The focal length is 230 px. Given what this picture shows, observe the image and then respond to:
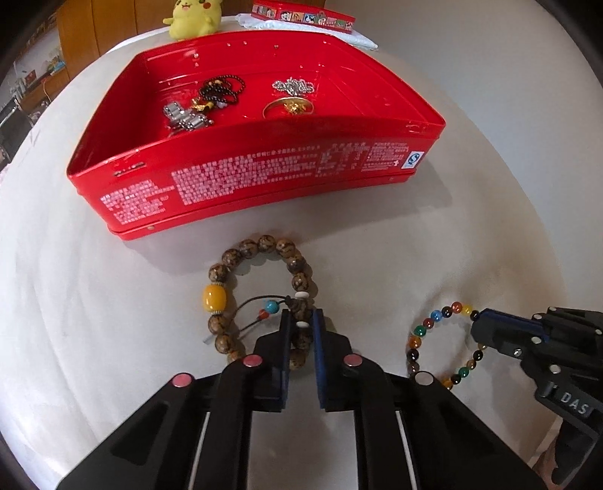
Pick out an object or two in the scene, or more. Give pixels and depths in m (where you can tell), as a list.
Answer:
- white cloth (377,245): 0.153 m
- wooden bracelet (260,294)
- red tin (245,177): 0.120 m

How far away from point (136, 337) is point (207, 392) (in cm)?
7.2

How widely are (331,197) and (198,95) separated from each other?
0.654 ft

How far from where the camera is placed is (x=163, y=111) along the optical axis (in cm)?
16.9

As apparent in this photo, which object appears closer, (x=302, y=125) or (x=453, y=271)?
(x=302, y=125)

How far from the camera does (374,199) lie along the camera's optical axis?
170 millimetres

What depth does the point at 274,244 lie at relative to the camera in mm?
136

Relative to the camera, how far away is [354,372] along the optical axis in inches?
2.83

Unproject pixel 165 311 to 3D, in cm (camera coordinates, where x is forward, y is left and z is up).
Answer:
(11.3, 7.8, -3.1)

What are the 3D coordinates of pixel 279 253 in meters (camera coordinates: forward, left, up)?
(0.136, 0.013, 0.002)

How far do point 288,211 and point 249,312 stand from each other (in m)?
0.070

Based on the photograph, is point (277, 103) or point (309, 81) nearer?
point (277, 103)

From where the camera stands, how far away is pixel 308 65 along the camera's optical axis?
0.241 metres

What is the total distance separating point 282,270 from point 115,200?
0.105 meters

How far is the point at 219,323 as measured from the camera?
0.366ft

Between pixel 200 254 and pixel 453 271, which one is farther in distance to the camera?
pixel 453 271

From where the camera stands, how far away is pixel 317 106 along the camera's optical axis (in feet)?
0.699

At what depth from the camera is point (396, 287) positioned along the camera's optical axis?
0.470 feet
